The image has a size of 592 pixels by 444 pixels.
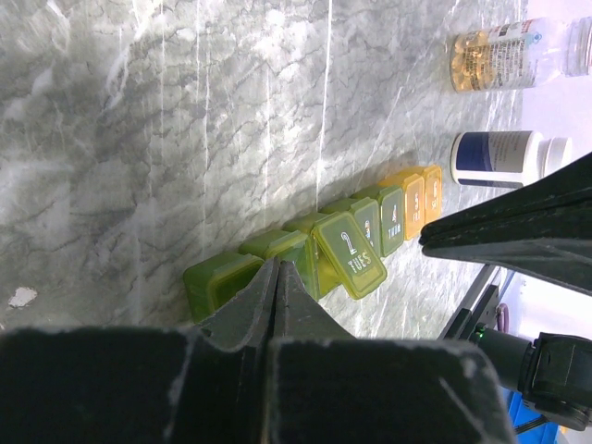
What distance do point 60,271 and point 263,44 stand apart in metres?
0.123

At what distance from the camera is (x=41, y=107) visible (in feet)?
0.350

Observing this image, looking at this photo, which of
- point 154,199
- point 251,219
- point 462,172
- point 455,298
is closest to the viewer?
point 154,199

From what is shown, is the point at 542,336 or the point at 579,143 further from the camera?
the point at 579,143

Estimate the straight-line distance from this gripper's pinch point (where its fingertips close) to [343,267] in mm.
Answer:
33

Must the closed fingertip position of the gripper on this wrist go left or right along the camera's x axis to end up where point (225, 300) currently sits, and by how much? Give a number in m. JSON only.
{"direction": "left", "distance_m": 0.020}

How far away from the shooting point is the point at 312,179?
0.657ft

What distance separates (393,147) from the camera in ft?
0.851

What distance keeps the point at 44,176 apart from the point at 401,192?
18.3 centimetres

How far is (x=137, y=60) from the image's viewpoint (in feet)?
0.408

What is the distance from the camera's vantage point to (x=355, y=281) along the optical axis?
0.166 m

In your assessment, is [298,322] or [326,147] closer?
[298,322]

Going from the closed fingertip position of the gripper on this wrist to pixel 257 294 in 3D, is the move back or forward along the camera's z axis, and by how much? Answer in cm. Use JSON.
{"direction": "back", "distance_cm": 4.7}

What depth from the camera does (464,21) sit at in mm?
318

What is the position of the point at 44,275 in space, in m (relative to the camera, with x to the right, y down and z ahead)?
(-0.079, 0.016, 0.114)

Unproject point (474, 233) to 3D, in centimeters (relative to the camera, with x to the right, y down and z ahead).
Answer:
(6.2, 0.3, 12.4)

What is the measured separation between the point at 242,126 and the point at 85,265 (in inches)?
3.33

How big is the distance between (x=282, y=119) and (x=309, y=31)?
48 mm

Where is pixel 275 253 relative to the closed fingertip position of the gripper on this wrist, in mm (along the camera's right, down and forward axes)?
(-2, -5, 4)

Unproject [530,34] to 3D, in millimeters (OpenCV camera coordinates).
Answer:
(178, -143, 271)

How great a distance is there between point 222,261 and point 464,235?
9.2 cm

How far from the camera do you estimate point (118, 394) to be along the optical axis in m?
0.031

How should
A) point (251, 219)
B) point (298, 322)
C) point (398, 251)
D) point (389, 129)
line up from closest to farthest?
1. point (298, 322)
2. point (251, 219)
3. point (389, 129)
4. point (398, 251)

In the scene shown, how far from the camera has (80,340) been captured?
34mm

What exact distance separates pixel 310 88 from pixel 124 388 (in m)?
0.181

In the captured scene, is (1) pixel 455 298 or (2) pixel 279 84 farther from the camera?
(1) pixel 455 298

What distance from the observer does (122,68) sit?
0.121 metres
